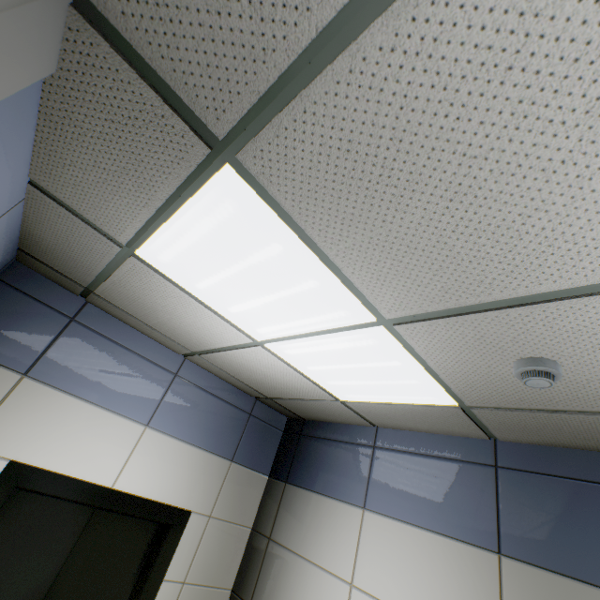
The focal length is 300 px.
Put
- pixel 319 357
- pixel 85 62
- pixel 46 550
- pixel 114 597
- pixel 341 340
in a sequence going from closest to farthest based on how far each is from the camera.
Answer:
pixel 85 62, pixel 341 340, pixel 319 357, pixel 46 550, pixel 114 597

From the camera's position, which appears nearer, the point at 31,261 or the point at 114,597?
the point at 31,261

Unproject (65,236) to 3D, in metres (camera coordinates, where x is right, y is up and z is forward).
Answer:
(-1.36, 0.37, 1.74)

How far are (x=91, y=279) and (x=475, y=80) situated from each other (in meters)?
2.42

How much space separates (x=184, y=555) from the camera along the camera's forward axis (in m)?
2.70

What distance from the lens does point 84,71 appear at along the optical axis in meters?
0.88

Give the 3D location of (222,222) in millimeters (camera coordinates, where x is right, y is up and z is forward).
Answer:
(-314, 314, 1220)

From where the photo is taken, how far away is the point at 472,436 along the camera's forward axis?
2307mm

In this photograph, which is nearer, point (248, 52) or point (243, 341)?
point (248, 52)

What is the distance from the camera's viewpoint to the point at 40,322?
7.63 feet

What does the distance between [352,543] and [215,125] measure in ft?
9.95

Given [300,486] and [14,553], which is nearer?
[14,553]

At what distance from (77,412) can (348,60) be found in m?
2.90

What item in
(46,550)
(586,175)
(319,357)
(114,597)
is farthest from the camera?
(114,597)

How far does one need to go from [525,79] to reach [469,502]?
8.26 feet

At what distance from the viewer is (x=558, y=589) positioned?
5.38ft

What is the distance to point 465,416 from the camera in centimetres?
205

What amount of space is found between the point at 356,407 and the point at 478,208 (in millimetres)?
2137

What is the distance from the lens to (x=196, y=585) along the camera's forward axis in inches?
107

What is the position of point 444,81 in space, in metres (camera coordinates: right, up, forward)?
(0.31, 0.47, 0.64)

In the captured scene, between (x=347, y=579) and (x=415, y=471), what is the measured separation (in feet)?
3.19

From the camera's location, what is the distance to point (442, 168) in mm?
785

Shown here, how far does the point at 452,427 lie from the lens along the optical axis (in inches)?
90.5
